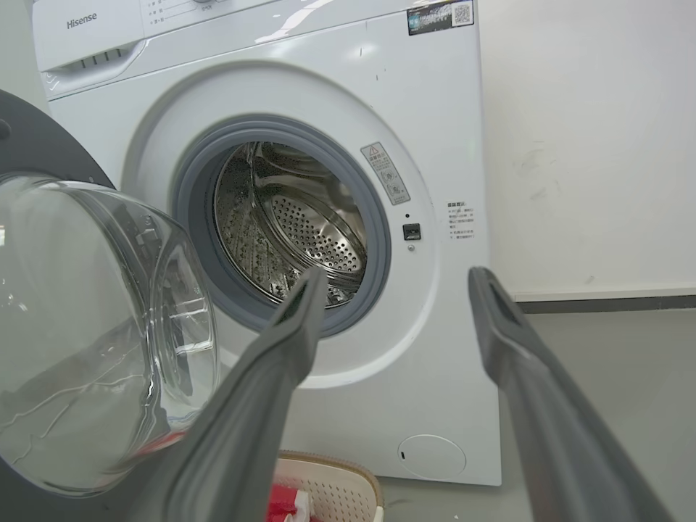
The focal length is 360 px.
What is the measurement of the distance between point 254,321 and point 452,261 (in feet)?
1.131

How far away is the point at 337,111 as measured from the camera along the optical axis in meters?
0.425

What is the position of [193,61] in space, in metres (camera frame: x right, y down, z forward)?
(-0.185, -0.241, 0.446)

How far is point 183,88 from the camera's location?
1.547ft

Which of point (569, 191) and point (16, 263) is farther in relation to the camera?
point (569, 191)

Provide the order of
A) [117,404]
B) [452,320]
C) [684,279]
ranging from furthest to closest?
[684,279] → [452,320] → [117,404]

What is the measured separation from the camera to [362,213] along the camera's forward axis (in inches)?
18.53

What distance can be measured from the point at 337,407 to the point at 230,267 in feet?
0.990

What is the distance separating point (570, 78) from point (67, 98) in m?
0.984

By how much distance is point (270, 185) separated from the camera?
3.031 feet

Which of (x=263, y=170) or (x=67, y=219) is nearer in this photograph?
(x=67, y=219)

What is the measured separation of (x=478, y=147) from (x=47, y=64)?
585 mm

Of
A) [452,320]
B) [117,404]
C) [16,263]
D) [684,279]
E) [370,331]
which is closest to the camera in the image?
[16,263]

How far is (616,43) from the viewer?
73.4 centimetres

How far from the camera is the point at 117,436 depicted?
0.333 m

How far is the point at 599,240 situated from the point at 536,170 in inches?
10.52

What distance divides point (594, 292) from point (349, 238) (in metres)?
0.731

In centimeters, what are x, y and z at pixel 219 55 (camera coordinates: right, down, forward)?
(-15.1, -24.2, 43.3)

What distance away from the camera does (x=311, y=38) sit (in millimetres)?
391

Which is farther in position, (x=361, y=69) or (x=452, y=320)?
(x=452, y=320)

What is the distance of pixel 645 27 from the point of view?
0.702 meters

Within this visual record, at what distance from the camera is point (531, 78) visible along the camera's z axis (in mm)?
825

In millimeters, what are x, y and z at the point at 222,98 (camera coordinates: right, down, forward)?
(-157, -205, 465)
